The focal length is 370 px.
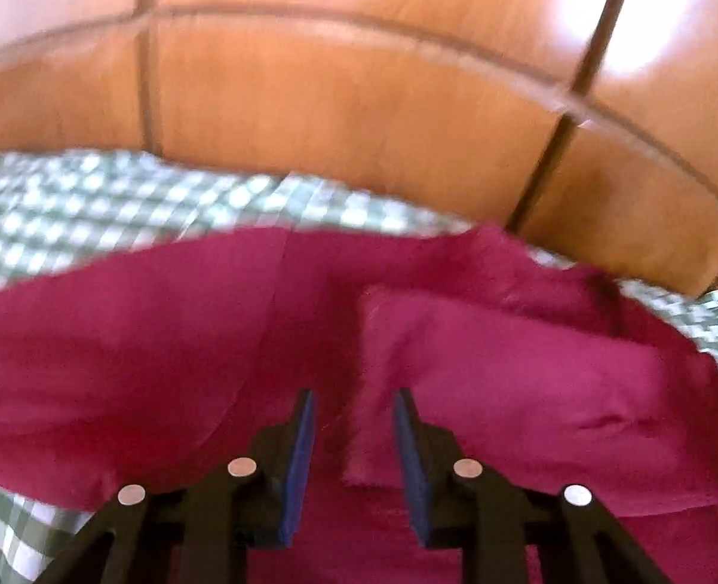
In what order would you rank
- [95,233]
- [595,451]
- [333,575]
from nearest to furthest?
[333,575] → [595,451] → [95,233]

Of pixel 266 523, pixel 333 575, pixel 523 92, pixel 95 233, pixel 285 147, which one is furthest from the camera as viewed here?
pixel 285 147

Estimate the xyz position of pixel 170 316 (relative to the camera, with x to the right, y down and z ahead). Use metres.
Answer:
(-0.094, 0.011, 0.166)

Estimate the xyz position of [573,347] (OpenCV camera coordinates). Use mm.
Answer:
(119, 29, 178)

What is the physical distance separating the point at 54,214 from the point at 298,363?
0.245m

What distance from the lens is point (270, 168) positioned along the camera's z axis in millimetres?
339

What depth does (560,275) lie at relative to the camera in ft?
0.880

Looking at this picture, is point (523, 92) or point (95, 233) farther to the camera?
point (523, 92)

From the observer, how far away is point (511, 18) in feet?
0.714

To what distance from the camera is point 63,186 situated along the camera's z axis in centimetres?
23.7

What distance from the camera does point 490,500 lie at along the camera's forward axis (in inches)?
2.57

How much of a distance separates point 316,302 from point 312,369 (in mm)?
36

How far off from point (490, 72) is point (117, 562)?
353mm

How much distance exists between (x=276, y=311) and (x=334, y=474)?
8.1cm

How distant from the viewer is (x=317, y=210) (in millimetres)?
265

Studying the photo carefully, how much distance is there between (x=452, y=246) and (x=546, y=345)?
0.292 feet

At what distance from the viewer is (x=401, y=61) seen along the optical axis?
26.0 cm

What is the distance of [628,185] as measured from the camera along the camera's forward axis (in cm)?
30.0

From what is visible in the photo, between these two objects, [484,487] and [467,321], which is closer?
[484,487]

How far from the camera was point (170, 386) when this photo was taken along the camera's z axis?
0.475ft

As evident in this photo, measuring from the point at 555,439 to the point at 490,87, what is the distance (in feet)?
0.889

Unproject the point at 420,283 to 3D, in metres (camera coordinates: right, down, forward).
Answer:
(0.034, -0.005, 0.205)

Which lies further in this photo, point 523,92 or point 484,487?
point 523,92
